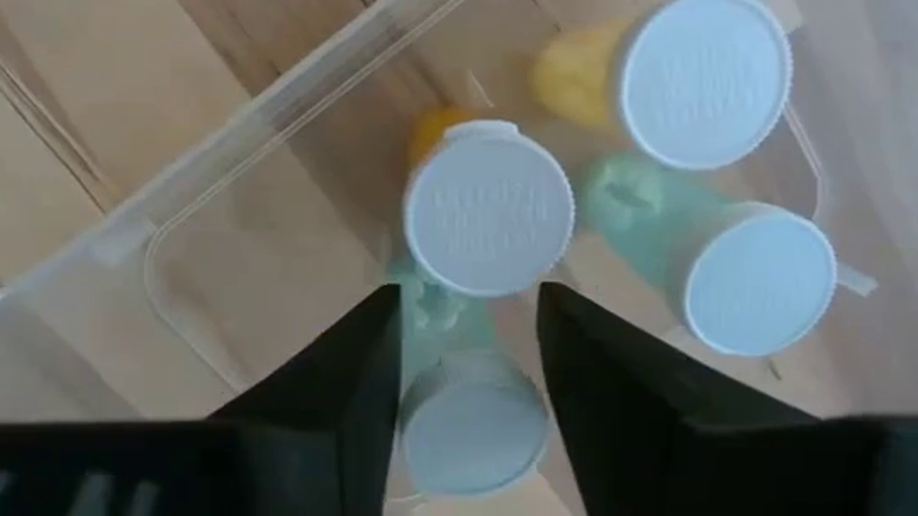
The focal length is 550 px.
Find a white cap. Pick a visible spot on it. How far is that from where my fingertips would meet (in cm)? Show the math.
Where the fingertips would meet: pixel (477, 303), depth: about 10.9 cm
White cap: pixel (706, 58), depth: about 8.0 cm
Ahead = object depth - fingertip depth = 8.0 - 10.9 = -2.9 cm
Right of the fingertips: about 3.1 cm
Down from the fingertips: about -4.1 cm
Distance = sqrt(ahead^2 + right^2 + down^2) = sqrt((-2.9)^2 + 3.1^2 + (-4.1)^2) = 5.9 cm
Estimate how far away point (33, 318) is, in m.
0.155
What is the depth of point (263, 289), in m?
0.158
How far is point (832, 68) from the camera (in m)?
0.151
